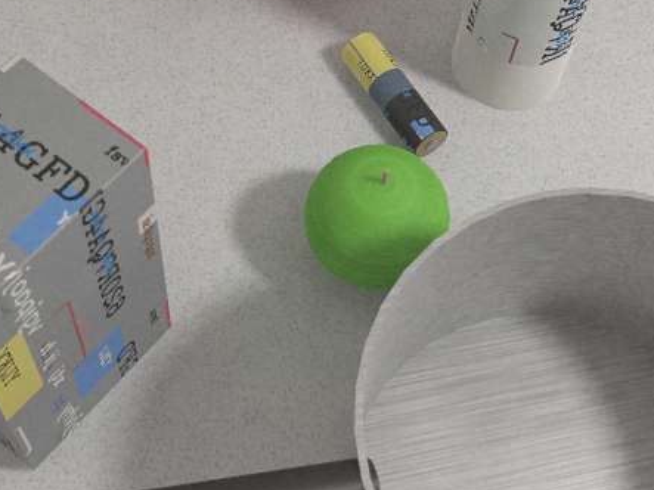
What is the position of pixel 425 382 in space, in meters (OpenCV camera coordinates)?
(0.046, 0.064, 0.544)

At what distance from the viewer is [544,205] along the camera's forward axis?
472mm

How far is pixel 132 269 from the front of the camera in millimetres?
471

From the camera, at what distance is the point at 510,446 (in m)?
0.532

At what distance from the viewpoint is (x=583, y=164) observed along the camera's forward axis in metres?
0.612

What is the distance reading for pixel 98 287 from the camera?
45.4 centimetres

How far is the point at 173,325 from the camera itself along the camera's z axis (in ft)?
1.818

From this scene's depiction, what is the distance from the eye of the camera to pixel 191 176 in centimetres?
59.3

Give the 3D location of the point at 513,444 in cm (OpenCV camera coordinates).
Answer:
(8.5, 9.2, 53.3)

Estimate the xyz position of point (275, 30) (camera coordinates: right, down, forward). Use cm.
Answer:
(-2.8, -11.6, 63.9)

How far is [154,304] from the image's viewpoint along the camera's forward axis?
0.517m

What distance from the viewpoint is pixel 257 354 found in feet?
1.804
